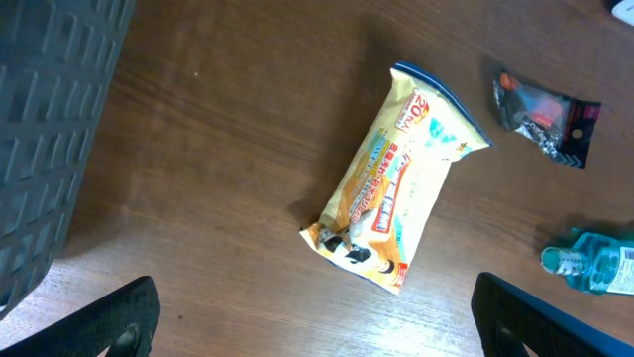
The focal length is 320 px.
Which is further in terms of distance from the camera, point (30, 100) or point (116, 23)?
point (116, 23)

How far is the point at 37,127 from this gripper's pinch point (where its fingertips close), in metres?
0.199

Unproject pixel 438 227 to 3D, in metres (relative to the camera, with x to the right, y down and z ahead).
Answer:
(0.139, 0.056, 0.372)

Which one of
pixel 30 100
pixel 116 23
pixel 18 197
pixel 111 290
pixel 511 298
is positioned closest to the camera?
pixel 511 298

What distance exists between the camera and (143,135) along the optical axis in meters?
0.304

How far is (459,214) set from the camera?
37.4 centimetres

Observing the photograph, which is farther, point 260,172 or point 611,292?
point 611,292

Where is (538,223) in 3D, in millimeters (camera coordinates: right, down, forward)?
(272, 55, 394)

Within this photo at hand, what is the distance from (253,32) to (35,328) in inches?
14.19

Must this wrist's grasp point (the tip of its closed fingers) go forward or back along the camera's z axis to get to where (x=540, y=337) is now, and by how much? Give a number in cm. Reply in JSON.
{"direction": "back", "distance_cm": 2.7}

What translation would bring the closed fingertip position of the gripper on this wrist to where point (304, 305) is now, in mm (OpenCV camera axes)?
(-14, 108, 264)

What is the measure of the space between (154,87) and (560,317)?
0.330m

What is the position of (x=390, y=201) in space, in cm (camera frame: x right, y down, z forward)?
(7.0, 2.2, 31.3)

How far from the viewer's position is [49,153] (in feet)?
0.692

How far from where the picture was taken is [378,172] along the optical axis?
0.973 feet

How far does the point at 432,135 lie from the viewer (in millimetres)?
309

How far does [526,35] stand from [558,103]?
0.275ft

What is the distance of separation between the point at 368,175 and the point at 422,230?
4.19 inches

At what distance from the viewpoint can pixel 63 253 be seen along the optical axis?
12.13 inches

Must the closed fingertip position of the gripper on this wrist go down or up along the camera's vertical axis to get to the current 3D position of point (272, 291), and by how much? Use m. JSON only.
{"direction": "down", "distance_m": 0.088}

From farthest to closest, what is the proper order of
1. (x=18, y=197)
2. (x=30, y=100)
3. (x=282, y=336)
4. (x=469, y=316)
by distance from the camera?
(x=469, y=316), (x=282, y=336), (x=18, y=197), (x=30, y=100)

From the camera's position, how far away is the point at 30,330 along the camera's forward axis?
12.35 inches

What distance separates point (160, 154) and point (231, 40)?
0.421ft

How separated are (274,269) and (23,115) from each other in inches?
9.69

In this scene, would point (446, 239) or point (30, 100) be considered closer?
point (30, 100)

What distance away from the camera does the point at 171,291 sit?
0.332m

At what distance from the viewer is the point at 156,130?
305mm
